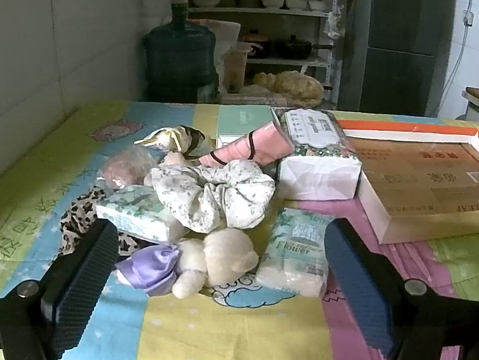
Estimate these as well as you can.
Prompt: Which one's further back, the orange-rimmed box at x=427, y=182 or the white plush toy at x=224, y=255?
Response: the orange-rimmed box

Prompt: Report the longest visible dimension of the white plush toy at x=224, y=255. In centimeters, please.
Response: around 5.7 cm

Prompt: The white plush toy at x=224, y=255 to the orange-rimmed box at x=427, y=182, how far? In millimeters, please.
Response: around 288 mm

